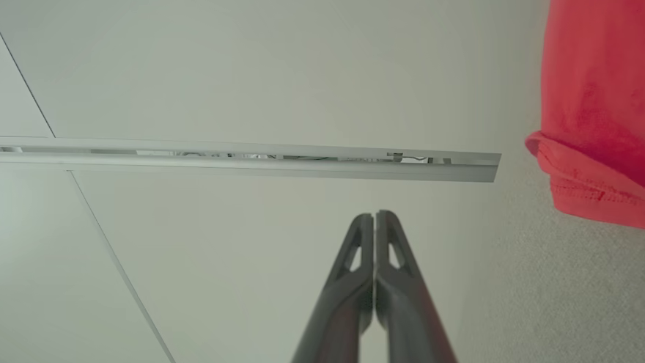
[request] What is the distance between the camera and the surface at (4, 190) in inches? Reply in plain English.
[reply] It's 37.0 inches away.
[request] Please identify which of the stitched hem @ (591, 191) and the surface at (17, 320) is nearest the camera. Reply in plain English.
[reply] The stitched hem @ (591, 191) is in front.
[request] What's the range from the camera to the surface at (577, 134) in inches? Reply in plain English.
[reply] I'd estimate 6.6 inches.
